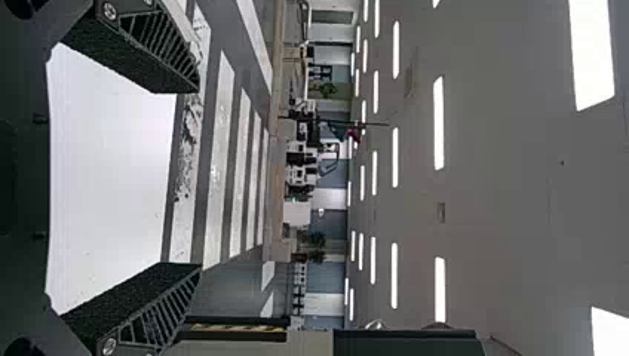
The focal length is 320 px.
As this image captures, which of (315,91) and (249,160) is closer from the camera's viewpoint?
(249,160)

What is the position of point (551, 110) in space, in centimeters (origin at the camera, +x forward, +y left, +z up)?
(227.9, -165.1, 47.2)

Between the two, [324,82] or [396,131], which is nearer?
[396,131]

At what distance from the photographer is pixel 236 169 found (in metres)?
4.16

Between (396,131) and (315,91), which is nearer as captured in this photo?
(396,131)

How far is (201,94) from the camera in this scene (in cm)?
284.7

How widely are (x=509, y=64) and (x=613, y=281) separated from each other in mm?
1883

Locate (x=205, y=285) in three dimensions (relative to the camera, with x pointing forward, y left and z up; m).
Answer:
(3.163, 1.124, -1.075)

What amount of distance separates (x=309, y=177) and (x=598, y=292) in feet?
27.86

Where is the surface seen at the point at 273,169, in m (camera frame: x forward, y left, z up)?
(7.359, 1.045, 0.154)

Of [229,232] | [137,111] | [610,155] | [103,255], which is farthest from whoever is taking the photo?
[229,232]

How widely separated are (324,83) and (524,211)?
11.00 meters

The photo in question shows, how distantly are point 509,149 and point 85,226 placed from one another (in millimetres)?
3066

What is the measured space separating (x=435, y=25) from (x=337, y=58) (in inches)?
321.52

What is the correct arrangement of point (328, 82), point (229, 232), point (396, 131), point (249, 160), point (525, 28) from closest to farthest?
point (525, 28), point (229, 232), point (249, 160), point (396, 131), point (328, 82)

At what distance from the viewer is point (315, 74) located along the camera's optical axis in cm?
1270.2

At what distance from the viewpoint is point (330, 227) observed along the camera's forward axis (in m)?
14.02

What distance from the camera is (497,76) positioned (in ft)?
9.85

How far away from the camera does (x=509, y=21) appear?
283.9cm

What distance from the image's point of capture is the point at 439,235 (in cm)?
422.0

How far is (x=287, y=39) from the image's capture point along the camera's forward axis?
310.36 inches

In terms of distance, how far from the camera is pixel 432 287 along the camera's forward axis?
14.488ft

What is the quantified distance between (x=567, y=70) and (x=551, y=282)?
1450 mm
